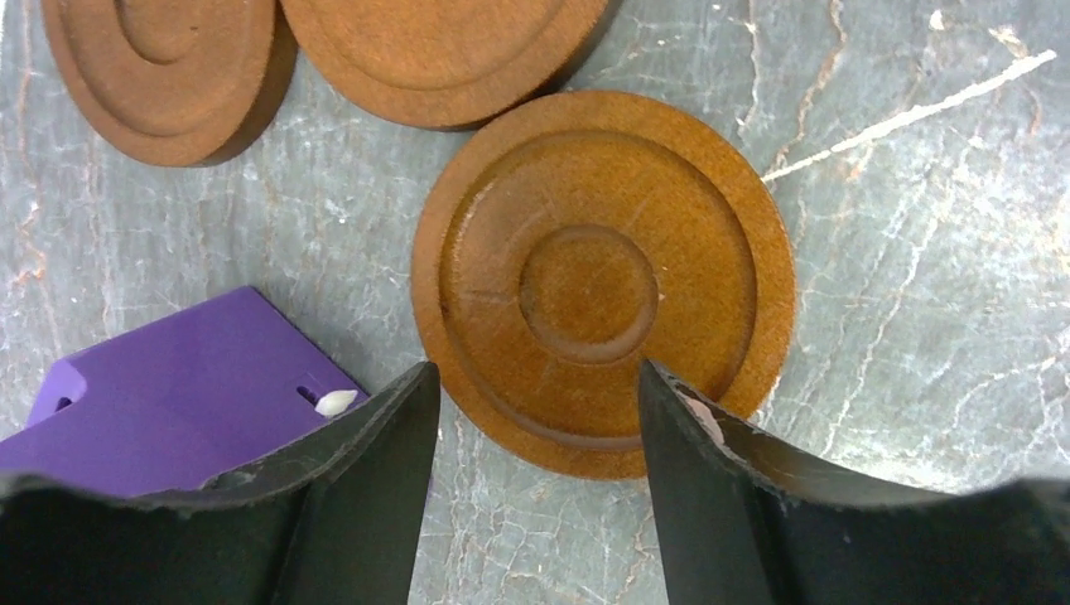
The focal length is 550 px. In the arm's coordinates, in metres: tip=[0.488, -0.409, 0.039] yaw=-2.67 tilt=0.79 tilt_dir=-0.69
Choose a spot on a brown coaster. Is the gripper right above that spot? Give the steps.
Brown coaster: at (603, 251)
Where the gripper would land: (553, 359)
Error right in the picture ≈ 0.015 m
Error up in the picture ≈ 0.033 m
Picture right, in the arm's axes = (cos(yaw), sin(yaw)) = (cos(-2.67), sin(-2.67)) = (-0.891, -0.454)
Picture up, in the arm's axes = (-sin(yaw), cos(yaw)) = (0.454, -0.891)
Move = error right × picture right + error up × picture up = 0.015 × (-0.891, -0.454) + 0.033 × (0.454, -0.891) = (0.002, -0.036) m
Target = tip + move = (0.488, -0.409) + (0.002, -0.036) = (0.490, -0.445) m
Length of the move = √(0.002² + (-0.036)²) = 0.036 m
Lined up (within 0.02 m)? 0.036 ≥ 0.02, so no
